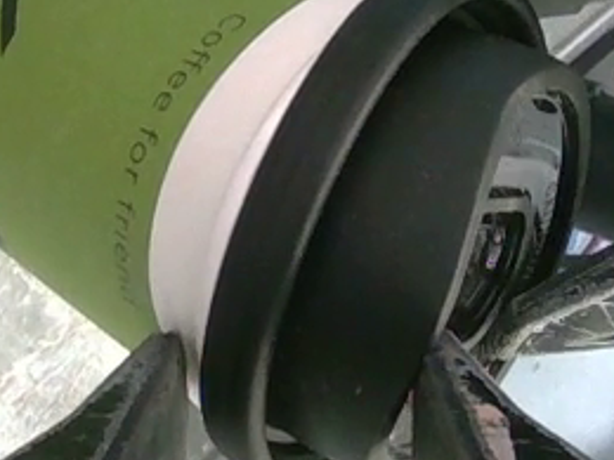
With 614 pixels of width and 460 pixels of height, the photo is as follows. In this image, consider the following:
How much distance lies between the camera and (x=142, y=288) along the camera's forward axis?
5.69 inches

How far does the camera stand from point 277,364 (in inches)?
5.39

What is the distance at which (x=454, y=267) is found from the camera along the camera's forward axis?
0.13m

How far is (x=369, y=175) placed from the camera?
131 mm

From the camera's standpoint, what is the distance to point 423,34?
0.14 metres

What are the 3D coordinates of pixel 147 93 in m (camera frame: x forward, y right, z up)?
(0.147, -0.023, 0.020)

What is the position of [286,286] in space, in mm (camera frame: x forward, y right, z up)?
(128, -3, -7)

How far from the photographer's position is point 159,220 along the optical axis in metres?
0.14

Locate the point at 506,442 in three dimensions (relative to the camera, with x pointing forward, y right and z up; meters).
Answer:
(0.100, 0.020, -0.021)

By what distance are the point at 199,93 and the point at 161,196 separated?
15 mm

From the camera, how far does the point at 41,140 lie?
159mm

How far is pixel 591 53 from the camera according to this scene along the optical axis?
18.40 inches

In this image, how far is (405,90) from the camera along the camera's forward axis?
13.4cm

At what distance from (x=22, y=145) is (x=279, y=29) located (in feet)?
0.16
